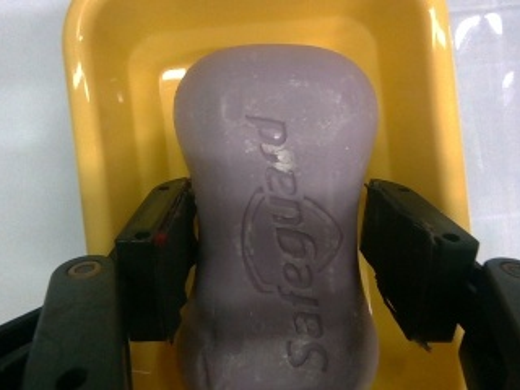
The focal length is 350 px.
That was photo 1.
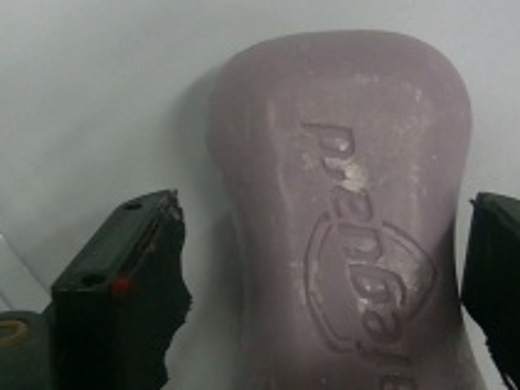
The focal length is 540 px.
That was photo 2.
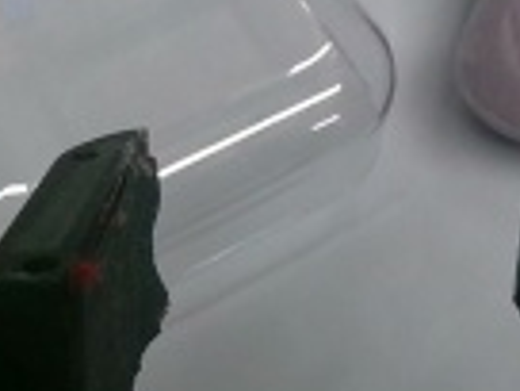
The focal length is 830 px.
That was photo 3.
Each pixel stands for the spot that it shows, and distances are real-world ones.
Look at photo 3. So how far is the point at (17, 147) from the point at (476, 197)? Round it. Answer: About 10 cm.
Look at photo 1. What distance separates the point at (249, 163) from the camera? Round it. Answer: About 7 cm.
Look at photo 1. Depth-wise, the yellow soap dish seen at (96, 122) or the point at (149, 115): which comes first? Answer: The yellow soap dish seen at (96, 122).
